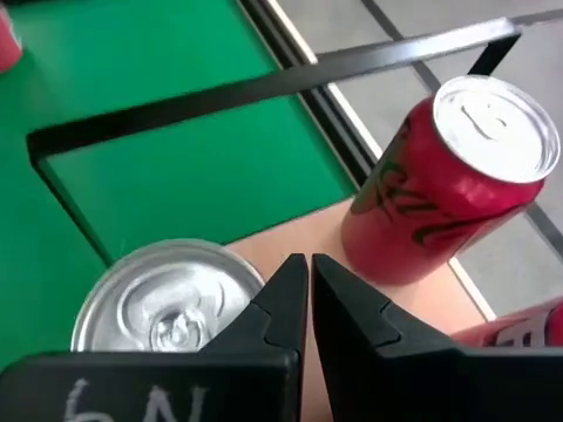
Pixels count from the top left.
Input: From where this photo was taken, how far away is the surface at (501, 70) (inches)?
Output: It's about 70.6 in away.
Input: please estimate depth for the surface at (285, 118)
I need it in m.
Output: 0.363 m or so.
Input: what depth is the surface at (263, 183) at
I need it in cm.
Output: Maybe 32.6 cm.
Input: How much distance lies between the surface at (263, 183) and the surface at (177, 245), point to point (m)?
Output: 0.219 m
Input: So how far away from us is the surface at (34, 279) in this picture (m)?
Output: Roughly 0.263 m from the viewpoint.
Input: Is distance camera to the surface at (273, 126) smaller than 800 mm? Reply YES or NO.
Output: YES.
